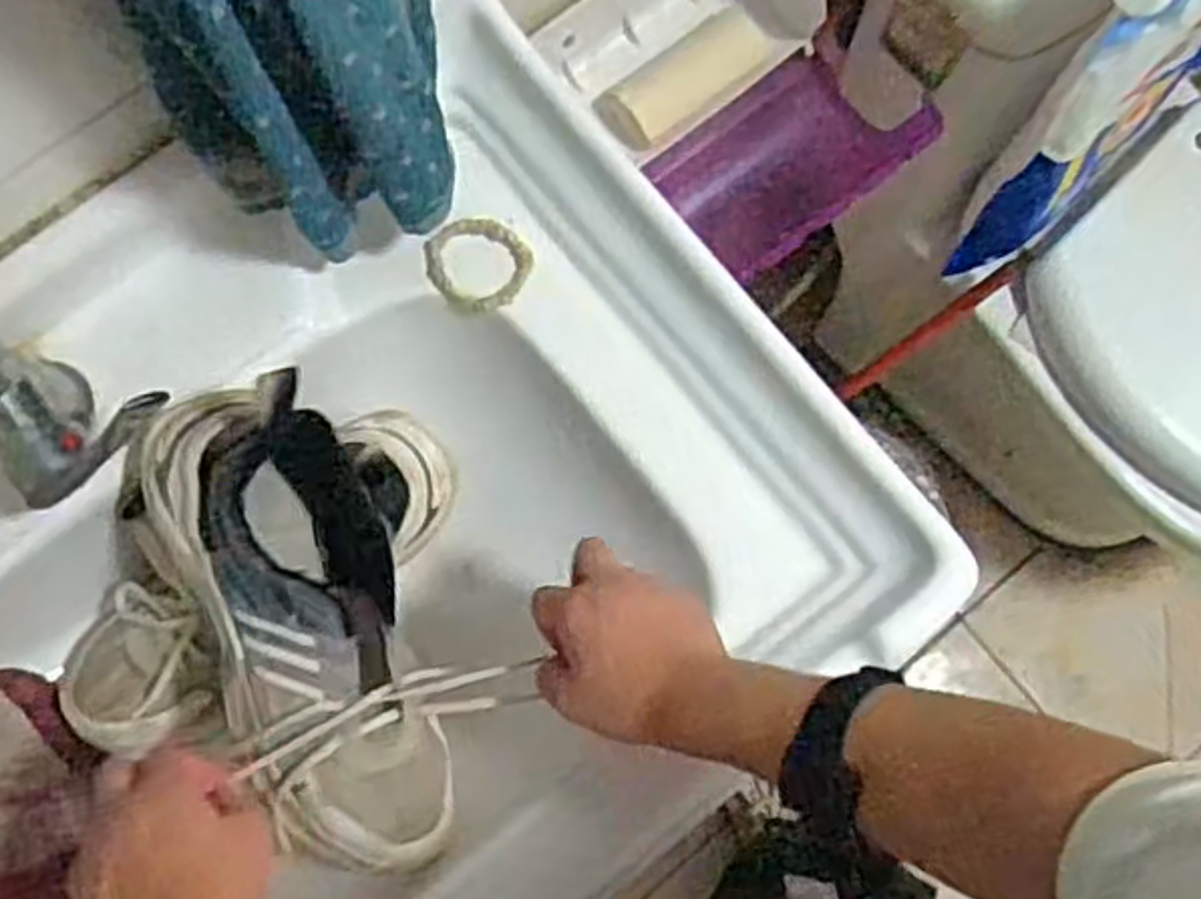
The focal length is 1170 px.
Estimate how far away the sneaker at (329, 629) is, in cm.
63.2
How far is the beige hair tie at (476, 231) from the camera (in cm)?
70.5
